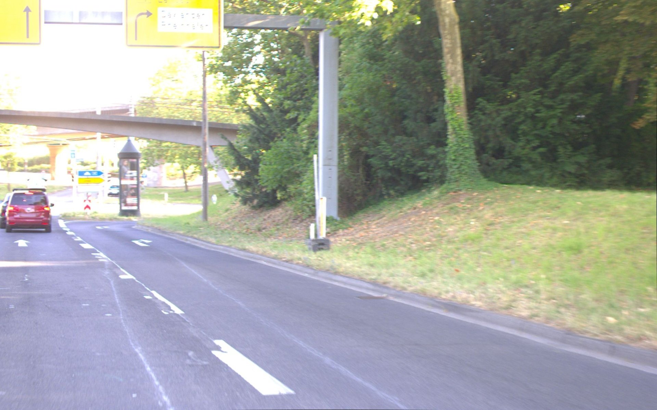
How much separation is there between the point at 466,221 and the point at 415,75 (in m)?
6.79

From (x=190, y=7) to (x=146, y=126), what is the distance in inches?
1644

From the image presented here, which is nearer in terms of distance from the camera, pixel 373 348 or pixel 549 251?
pixel 373 348

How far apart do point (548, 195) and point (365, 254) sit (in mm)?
5244

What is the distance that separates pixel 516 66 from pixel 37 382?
23.8 metres

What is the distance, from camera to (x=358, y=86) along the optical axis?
113 feet

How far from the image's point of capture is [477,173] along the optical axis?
2899cm

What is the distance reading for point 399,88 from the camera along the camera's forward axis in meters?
36.2

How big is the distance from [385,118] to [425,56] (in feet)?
7.19

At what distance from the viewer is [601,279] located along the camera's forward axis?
15.6m

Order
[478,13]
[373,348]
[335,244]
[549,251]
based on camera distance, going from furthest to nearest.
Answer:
1. [478,13]
2. [335,244]
3. [549,251]
4. [373,348]

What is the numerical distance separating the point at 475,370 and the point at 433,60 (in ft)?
76.5

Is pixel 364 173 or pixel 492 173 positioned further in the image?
pixel 364 173

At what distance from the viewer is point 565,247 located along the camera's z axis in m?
19.2

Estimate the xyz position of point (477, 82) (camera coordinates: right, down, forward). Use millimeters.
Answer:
(3931, -3068, 30586)

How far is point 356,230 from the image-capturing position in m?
30.0

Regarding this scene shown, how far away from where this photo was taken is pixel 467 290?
644 inches

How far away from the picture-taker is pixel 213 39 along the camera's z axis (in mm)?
30000

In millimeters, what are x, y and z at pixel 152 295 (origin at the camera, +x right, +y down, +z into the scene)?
(-2566, 1388, 17309)

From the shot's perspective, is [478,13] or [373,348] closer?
[373,348]

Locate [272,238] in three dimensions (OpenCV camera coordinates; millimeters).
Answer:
(-1540, 1080, 33654)

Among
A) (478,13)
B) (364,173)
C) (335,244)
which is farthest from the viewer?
(364,173)

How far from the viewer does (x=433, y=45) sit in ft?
107
